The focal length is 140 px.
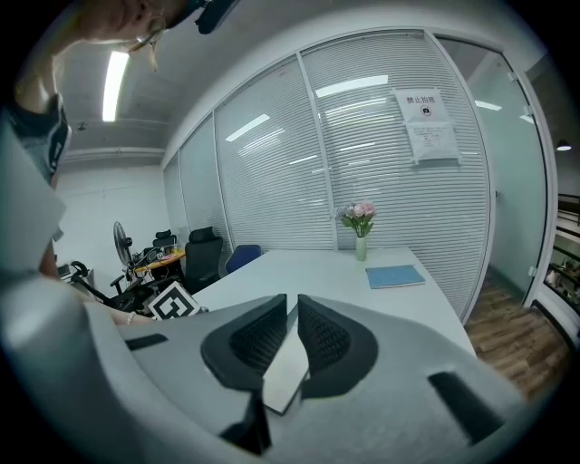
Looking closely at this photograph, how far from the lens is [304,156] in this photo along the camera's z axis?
0.869 meters

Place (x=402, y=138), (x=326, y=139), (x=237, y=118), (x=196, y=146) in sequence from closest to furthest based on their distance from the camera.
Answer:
(x=402, y=138) → (x=326, y=139) → (x=237, y=118) → (x=196, y=146)

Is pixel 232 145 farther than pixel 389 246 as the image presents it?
Yes

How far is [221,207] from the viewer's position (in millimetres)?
1363

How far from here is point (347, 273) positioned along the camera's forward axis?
22.88 inches

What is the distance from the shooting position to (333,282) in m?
0.535

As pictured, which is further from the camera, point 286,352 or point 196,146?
point 196,146

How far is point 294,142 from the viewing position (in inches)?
34.66

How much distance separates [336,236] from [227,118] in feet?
5.087

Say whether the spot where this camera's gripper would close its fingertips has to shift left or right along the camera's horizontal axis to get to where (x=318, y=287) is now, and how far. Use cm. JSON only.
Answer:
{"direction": "right", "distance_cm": 11.3}

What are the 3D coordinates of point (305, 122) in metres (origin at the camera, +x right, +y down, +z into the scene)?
(0.095, -0.728, 0.809)

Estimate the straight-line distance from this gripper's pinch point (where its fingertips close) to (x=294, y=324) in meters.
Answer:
0.295

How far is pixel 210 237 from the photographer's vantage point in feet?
4.680

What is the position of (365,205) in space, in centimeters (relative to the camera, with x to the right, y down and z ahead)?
(34.7, -10.5, 59.4)

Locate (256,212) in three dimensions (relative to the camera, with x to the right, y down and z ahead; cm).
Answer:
(-30.7, -13.1, 116.2)

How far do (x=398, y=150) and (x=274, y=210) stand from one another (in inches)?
36.86

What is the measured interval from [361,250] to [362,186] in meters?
0.385

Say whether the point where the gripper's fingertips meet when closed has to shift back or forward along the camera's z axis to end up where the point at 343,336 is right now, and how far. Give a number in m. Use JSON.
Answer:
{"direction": "back", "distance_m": 0.050}

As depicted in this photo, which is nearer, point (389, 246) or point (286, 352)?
point (286, 352)

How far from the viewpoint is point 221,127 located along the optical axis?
117.5cm

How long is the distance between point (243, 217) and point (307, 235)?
0.655 metres

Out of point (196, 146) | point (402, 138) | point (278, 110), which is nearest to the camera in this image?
point (402, 138)

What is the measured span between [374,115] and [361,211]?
0.625 meters

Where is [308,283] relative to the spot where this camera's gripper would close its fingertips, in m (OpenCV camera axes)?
(0.078, 0.188, 0.457)

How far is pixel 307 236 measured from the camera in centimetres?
98.6

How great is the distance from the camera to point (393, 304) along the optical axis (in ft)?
1.082

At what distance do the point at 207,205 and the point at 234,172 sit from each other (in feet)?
2.078
